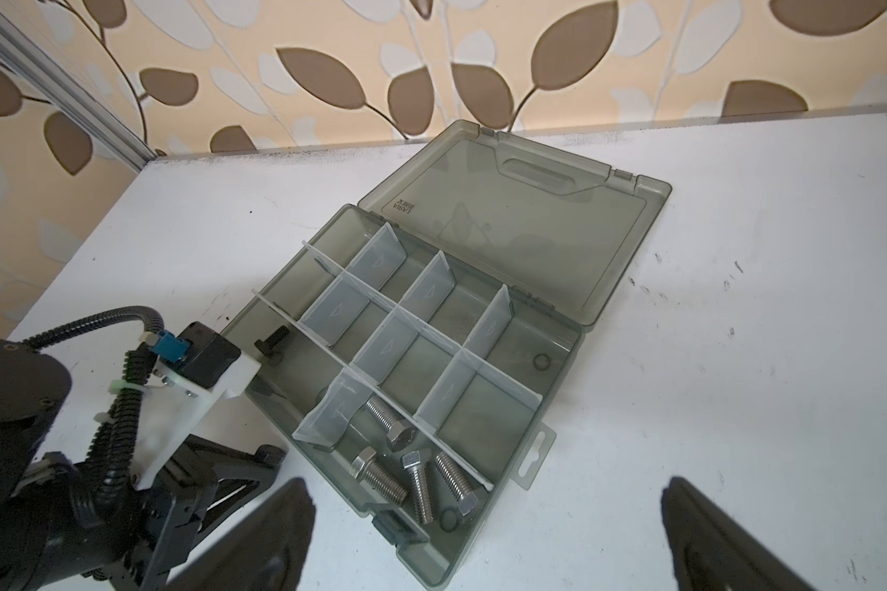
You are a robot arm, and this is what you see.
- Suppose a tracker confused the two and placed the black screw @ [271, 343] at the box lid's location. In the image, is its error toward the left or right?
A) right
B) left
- A) right
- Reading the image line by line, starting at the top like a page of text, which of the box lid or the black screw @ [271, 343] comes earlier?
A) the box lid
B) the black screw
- A) the box lid
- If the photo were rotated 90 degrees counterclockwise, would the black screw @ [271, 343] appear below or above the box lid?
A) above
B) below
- B) below
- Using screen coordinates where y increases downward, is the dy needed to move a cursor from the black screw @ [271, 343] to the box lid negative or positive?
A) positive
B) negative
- B) negative
